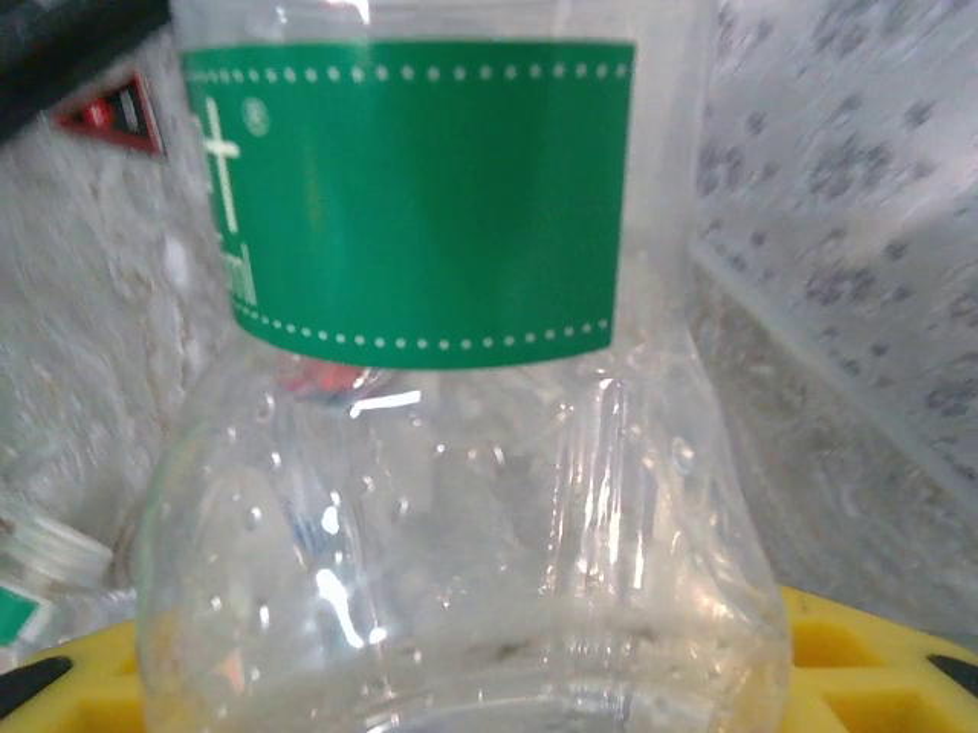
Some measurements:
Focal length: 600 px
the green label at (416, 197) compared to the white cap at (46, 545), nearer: The green label.
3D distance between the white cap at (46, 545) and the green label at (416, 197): 24.9 cm.
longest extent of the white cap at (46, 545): 4.1 cm.
